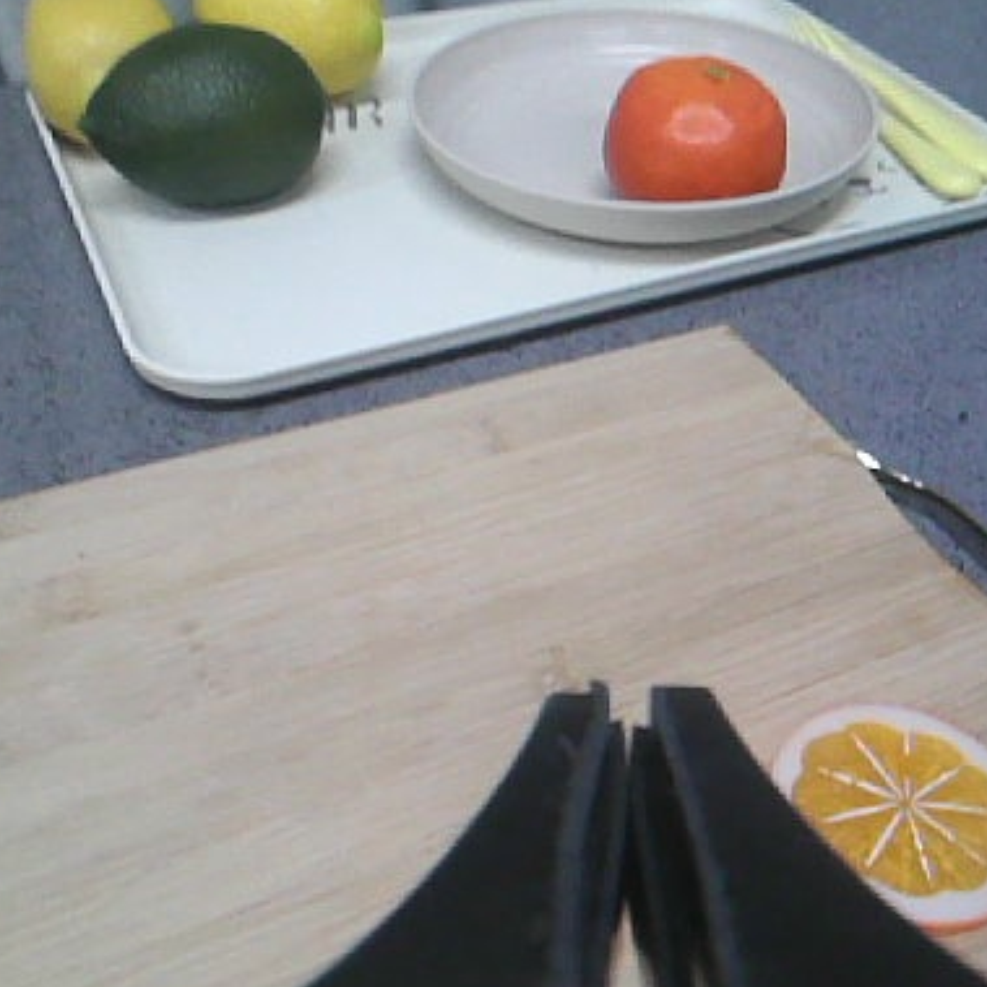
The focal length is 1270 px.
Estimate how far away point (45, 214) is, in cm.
50.2
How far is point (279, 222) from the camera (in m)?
0.501
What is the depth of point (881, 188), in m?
0.546
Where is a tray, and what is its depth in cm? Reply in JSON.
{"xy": [373, 269], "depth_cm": 47.7}
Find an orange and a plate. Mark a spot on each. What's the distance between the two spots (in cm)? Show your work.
Orange: pixel (696, 131), depth ≈ 46.6 cm
Plate: pixel (511, 105), depth ≈ 59.3 cm
Gap across the image ≈ 9.1 cm
Depth gap = 59.3 - 46.6 = 12.7 cm
Straight-line distance = sqrt(gap across the image^2 + depth gap^2) = sqrt(9.1^2 + 12.7^2) = 15.6 cm
